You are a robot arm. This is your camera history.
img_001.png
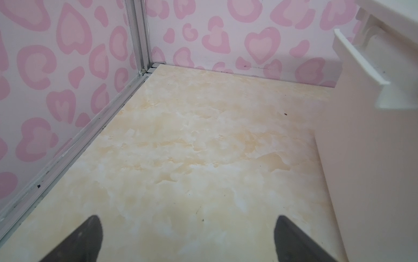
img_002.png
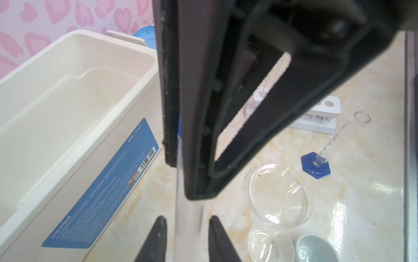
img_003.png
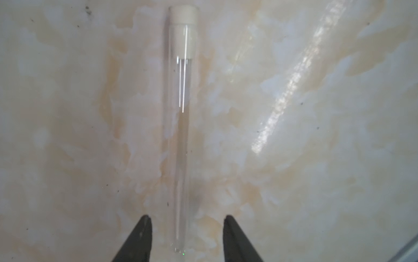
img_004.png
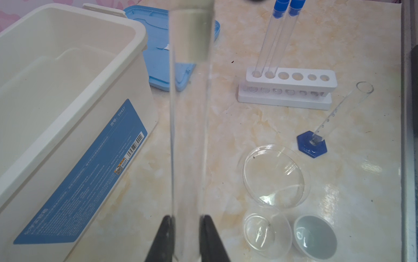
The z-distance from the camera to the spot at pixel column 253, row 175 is 299 mm.
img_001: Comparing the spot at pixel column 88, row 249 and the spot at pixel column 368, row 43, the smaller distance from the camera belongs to the spot at pixel column 88, row 249.
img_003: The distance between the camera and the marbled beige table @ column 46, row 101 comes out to 107 mm.
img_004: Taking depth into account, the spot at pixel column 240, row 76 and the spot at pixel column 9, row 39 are 407 mm apart.
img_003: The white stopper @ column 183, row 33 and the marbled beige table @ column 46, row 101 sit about 100 mm from each other.
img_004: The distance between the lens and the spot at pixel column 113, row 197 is 286 mm.
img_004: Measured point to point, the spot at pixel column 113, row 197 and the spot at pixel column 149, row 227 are 78 mm apart.
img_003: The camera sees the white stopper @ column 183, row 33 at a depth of 92 mm.
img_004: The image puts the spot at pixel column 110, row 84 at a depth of 178 mm.
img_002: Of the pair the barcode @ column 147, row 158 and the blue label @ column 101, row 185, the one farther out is the barcode.
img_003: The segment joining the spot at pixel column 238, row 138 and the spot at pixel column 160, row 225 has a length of 86 mm.
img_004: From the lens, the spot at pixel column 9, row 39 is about 234 mm away.
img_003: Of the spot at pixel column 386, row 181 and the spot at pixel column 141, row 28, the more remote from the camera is the spot at pixel column 386, row 181.
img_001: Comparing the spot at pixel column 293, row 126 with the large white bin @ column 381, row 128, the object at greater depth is the spot at pixel column 293, row 126.
